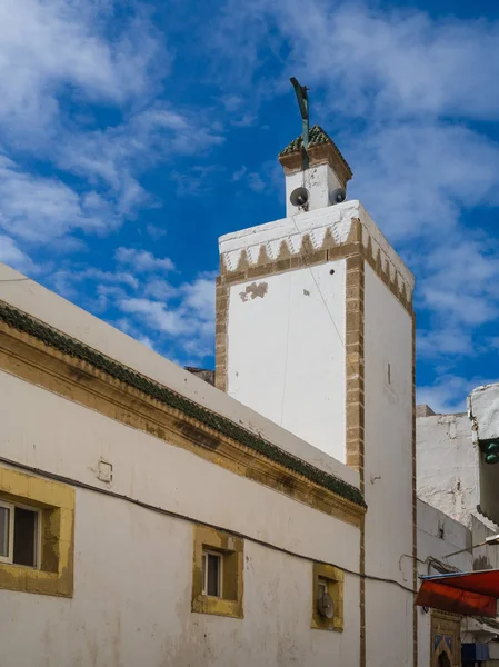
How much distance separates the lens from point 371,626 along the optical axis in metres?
12.7

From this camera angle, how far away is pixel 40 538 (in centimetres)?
683

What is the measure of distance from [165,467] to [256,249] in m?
6.81

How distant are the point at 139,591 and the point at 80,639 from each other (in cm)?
89

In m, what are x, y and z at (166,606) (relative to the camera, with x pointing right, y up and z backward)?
(-0.72, -2.35, -8.04)

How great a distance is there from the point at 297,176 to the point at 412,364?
12.1 feet

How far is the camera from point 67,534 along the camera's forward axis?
6871mm

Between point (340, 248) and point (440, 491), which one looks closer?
point (340, 248)

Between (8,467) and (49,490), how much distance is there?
1.51ft

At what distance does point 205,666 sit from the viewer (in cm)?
851

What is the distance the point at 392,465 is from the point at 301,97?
6.31 meters

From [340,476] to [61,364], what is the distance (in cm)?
610

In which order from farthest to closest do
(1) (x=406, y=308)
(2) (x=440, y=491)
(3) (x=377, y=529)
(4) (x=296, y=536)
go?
(2) (x=440, y=491) > (1) (x=406, y=308) > (3) (x=377, y=529) > (4) (x=296, y=536)

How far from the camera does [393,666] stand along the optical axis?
1335cm

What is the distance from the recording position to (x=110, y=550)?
7.39 meters

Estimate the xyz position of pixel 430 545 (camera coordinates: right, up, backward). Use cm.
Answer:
(300, -351, -1546)

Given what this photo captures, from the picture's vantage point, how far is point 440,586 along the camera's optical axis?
37.1 ft

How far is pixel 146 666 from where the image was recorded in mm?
7684

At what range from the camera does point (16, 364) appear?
6605mm

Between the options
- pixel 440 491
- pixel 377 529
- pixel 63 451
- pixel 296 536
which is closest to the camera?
pixel 63 451

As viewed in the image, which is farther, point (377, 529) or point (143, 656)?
point (377, 529)

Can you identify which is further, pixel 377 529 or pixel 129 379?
pixel 377 529

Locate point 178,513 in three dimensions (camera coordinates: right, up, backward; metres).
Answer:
(-0.64, -1.62, -8.45)
